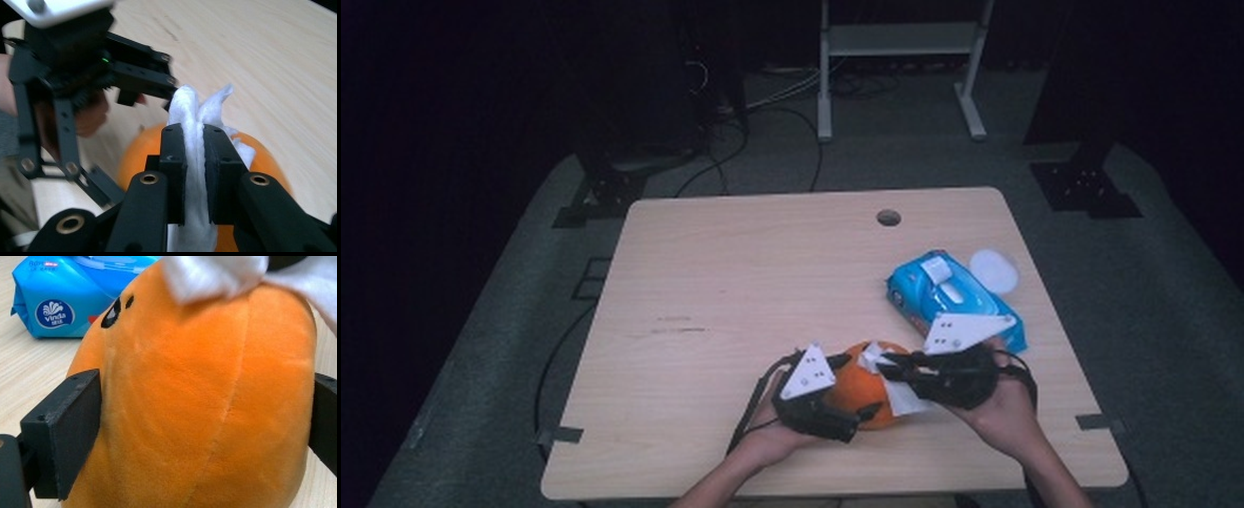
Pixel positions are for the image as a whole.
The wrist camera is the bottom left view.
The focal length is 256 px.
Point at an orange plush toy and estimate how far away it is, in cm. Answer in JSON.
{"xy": [202, 402], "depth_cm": 6.7}
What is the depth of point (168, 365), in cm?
6.9
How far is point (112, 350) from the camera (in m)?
0.082
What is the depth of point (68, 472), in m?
0.065
